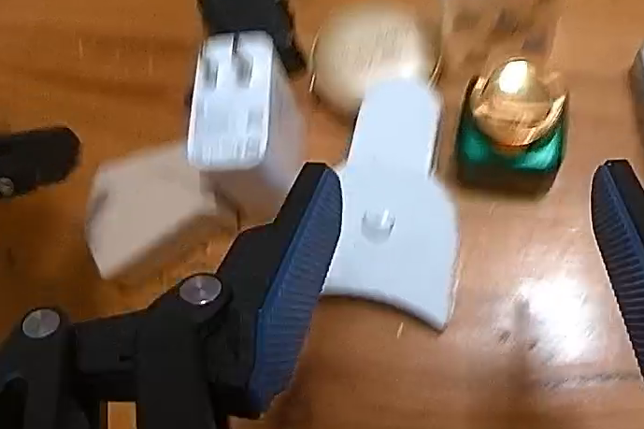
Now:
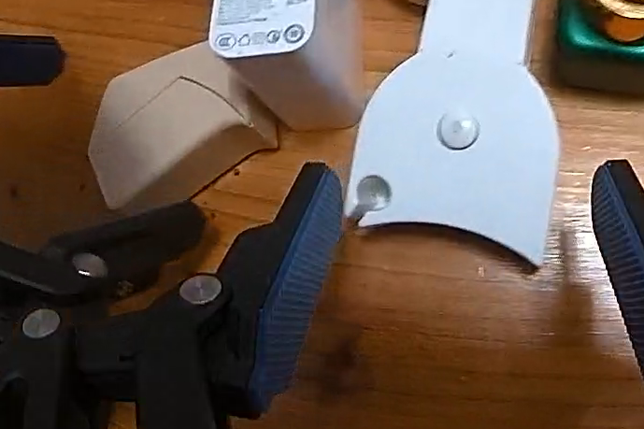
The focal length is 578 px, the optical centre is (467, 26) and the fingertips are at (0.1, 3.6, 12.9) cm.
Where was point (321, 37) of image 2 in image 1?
[272, 154]
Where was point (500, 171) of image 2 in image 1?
[411, 255]
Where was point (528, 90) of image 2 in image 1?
[433, 194]
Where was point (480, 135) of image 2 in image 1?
[395, 227]
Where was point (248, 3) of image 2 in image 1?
[217, 124]
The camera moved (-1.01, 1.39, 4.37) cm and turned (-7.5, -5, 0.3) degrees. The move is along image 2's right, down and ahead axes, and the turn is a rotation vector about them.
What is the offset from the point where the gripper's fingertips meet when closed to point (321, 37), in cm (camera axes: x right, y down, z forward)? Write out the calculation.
Same point in image 1: (272, 154)
Lens distortion: too large to triangulate
Estimated depth ≈ 13.4 cm
Right of the camera = (x - centre x) · depth / focal length = (321 - 467) · 13.4 / 578 = -3.4 cm
Down from the camera = (y - centre y) · depth / focal length = (37 - 26) · 13.4 / 578 = 0.3 cm
From the fingertips = (right, down, depth) - fingertips = (-3.4, 0.3, 13.4) - (0.1, 3.6, 12.9) = (-3.5, -3.3, 0.5) cm
If I closed now, would that point be between the fingertips? no
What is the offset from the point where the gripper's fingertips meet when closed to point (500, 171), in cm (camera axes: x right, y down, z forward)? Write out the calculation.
Same point in image 1: (411, 255)
Lens distortion: too large to triangulate
Estimated depth ≈ 13.8 cm
Right of the camera = (x - centre x) · depth / focal length = (500 - 467) · 13.8 / 578 = 0.8 cm
Down from the camera = (y - centre y) · depth / focal length = (171 - 26) · 13.8 / 578 = 3.5 cm
From the fingertips = (right, down, depth) - fingertips = (0.8, 3.5, 13.8) - (0.1, 3.6, 12.9) = (0.7, -0.1, 0.9) cm
If I closed now, would that point be between the fingertips? maybe
